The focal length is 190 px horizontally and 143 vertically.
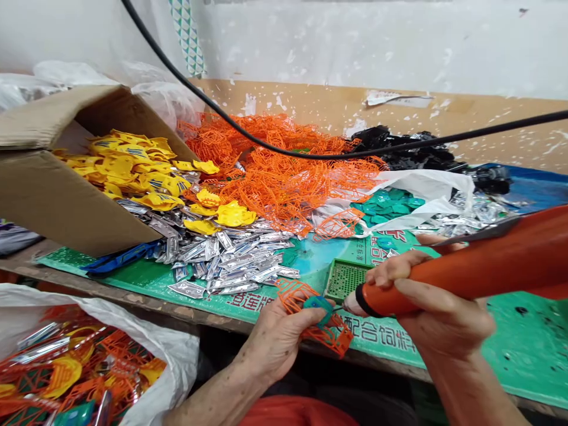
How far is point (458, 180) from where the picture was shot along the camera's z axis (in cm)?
42.3

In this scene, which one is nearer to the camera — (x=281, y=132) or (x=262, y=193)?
(x=262, y=193)

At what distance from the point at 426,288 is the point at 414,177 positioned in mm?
486

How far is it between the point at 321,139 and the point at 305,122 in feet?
0.555

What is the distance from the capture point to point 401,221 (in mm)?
442

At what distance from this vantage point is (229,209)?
1.373ft

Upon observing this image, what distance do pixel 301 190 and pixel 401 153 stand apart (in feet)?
1.527

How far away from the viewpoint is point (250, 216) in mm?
420

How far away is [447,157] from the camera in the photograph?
0.630 m

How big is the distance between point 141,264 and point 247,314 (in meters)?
0.239

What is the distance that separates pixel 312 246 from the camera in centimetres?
40.6

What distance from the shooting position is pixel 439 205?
0.438 meters

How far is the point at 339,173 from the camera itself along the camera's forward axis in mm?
528

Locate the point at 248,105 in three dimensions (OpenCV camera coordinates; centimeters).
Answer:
(-14.7, -59.6, 80.6)

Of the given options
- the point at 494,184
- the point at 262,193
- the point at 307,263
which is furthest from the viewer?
the point at 494,184

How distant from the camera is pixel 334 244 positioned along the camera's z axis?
1.354ft

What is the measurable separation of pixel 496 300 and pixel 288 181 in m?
0.520

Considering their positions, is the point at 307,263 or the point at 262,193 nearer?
the point at 307,263

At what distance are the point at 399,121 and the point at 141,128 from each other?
0.831 metres

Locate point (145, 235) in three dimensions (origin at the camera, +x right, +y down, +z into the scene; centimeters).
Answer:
(-25.4, 5.6, 35.6)

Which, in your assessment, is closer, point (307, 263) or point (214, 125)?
point (307, 263)

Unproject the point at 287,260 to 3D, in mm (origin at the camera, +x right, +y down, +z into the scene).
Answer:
(7, 126, 366)

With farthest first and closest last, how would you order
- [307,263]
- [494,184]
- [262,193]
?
1. [494,184]
2. [262,193]
3. [307,263]
